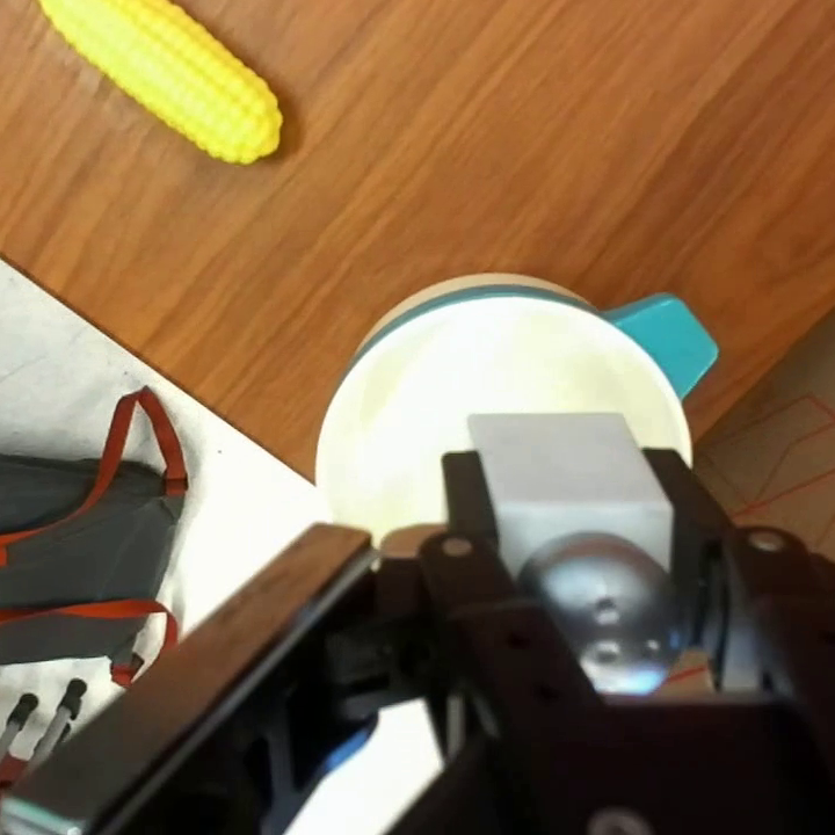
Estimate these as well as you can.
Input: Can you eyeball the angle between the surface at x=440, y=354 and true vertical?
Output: 89 deg.
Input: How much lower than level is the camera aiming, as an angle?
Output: 70 deg.
